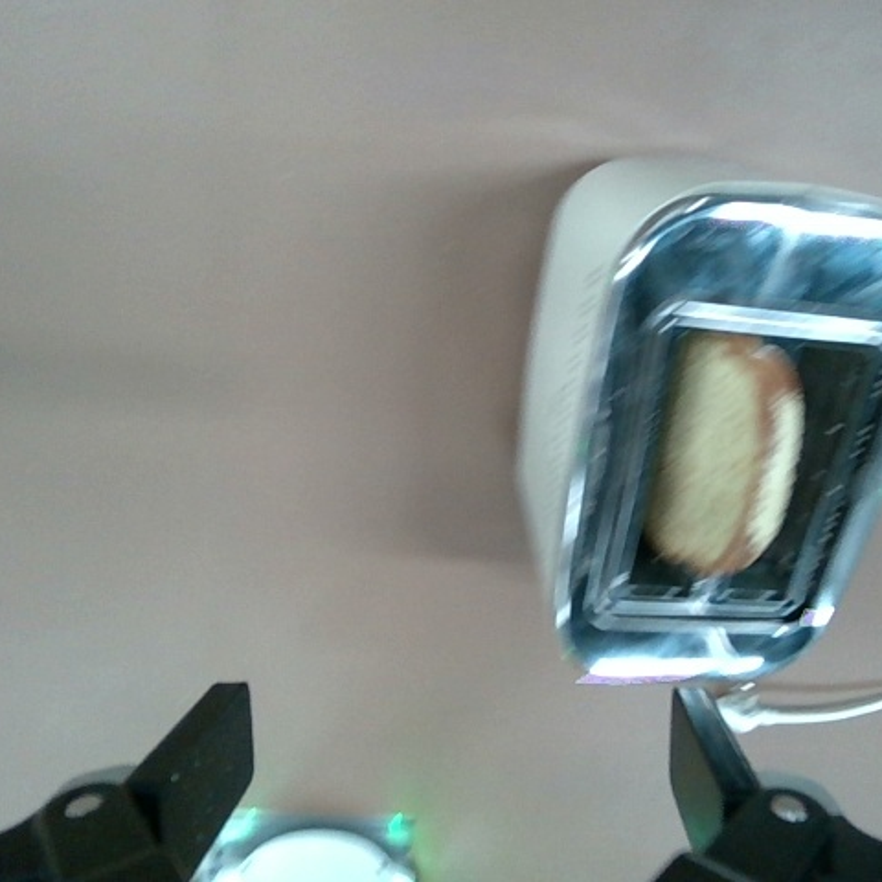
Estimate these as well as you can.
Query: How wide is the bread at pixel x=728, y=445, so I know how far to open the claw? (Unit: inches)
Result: 2.3 inches.
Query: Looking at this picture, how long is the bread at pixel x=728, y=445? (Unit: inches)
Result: 4.3 inches.
